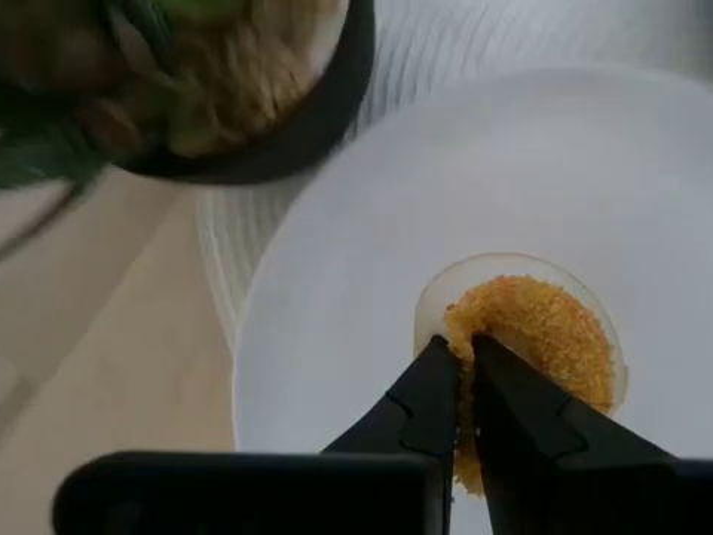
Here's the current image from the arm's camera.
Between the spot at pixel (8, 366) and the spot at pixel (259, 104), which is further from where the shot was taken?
spot at pixel (8, 366)

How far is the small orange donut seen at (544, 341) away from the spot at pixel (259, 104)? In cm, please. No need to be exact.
9

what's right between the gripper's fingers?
an orange, crumbly-looking ring

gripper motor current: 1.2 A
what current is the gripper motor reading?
the gripper motor is reading 1.2 A.

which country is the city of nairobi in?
nairobi is in kenya.

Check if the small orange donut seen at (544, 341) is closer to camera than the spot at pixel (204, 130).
Yes

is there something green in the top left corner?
yes, there's some green there.

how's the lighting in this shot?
a bit dim

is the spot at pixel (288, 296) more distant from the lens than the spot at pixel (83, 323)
No

